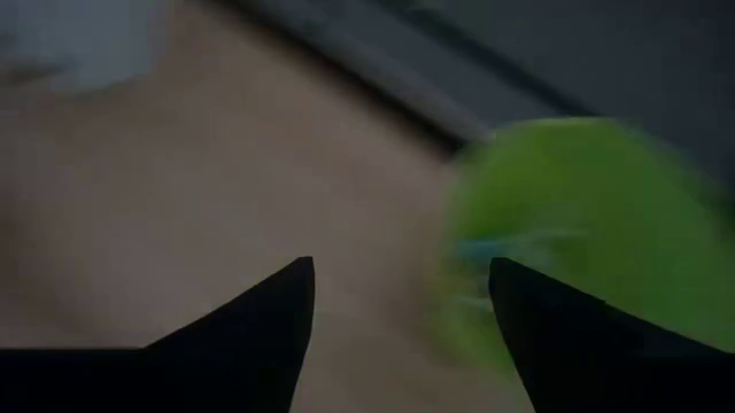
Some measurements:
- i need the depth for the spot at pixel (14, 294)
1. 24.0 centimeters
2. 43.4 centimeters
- 1. 24.0 centimeters
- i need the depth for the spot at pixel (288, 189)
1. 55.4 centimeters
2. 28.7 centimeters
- 2. 28.7 centimeters
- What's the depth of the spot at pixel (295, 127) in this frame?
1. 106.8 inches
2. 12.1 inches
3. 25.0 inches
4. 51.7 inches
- 2. 12.1 inches
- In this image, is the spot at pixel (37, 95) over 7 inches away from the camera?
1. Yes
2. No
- 1. Yes
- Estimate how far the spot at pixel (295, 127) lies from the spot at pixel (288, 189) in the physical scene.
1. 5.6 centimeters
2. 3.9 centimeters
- 1. 5.6 centimeters
